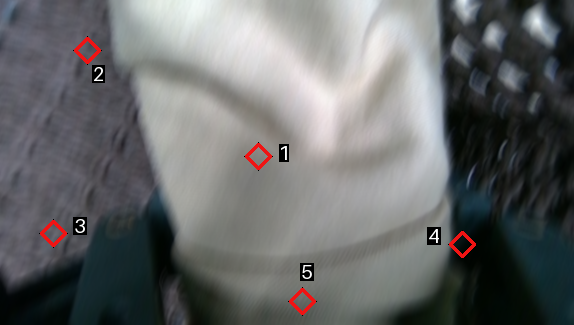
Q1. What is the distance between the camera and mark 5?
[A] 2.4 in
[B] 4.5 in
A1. [A]

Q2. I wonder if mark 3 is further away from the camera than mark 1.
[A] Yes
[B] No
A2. [A]

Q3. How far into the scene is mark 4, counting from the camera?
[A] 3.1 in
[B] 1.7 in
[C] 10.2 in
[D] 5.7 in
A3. [A]

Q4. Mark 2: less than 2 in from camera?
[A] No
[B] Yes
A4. [A]

